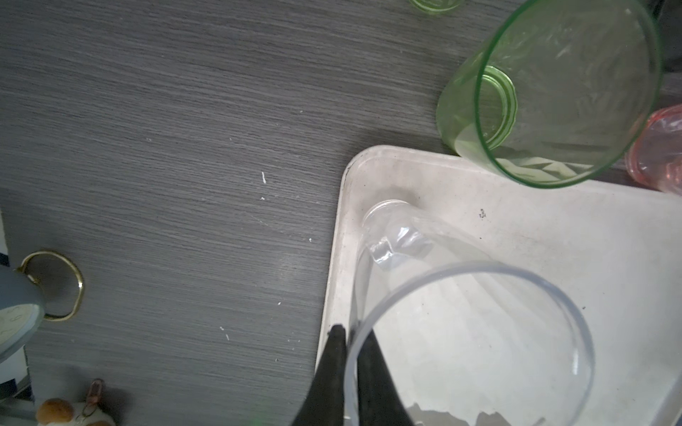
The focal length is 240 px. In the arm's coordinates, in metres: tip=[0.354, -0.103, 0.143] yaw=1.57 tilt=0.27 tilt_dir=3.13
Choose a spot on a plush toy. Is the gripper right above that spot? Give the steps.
Plush toy: at (86, 413)
Where the gripper would land: (347, 237)
Gap right in the image ≈ -0.279 m
Gap up in the image ≈ -0.184 m
Image right, in the arm's axes = (cos(yaw), sin(yaw)) = (cos(1.57), sin(1.57)) = (0.001, 1.000)
Image up, in the arm's axes = (-sin(yaw), cos(yaw)) = (-1.000, 0.001)
Move = gap right × image right + gap up × image up = -0.279 × (0.001, 1.000) + (-0.184) × (-1.000, 0.001) = (0.184, -0.279) m
Target = tip + move = (0.354, -0.103) + (0.184, -0.279) = (0.538, -0.382) m
Distance to move = √(0.184² + (-0.279)²) = 0.334 m
Lined up (within 0.02 m)? 0.334 ≥ 0.02, so no
